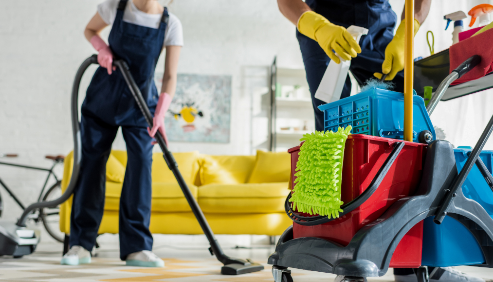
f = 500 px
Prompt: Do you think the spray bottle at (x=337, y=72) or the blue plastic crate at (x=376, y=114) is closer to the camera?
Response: Closer: the blue plastic crate

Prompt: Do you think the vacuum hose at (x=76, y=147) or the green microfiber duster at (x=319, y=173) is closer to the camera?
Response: Closer: the green microfiber duster

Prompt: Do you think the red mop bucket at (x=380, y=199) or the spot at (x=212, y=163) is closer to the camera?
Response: Closer: the red mop bucket at (x=380, y=199)

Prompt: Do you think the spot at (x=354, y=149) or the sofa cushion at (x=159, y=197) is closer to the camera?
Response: Closer: the spot at (x=354, y=149)

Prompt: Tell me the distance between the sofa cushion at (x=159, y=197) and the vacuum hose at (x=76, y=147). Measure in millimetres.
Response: Estimated: 1016 mm.

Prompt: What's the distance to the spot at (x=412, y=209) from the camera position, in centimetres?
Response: That's 127.5 cm.

